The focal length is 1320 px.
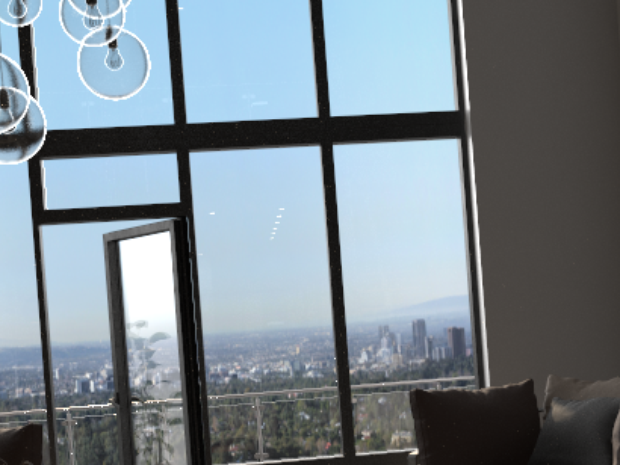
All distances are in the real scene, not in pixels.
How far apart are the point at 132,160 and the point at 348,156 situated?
1.29 m

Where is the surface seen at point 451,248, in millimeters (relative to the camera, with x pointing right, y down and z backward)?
(875, 100, -8156)

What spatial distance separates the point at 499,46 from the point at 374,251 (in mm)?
1451

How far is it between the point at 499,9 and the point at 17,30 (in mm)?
2862

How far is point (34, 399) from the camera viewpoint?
793 cm

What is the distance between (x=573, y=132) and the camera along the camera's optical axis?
799 centimetres

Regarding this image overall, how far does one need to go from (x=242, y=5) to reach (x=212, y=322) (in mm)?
1928

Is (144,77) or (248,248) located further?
(248,248)

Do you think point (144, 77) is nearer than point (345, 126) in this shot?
Yes

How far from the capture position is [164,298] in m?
8.22

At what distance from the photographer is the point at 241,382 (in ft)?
26.3

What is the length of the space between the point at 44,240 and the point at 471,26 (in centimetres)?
1854

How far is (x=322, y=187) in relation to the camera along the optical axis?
8120 mm

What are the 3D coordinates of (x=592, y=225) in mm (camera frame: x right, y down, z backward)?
(1709, -42, -7943)

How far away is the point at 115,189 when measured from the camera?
318 inches

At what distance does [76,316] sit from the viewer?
999 inches

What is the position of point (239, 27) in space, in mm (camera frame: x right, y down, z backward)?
(-414, -1227, -8203)

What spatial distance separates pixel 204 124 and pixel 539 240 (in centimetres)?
211

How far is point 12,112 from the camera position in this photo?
393cm

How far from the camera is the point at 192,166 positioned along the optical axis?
811 centimetres
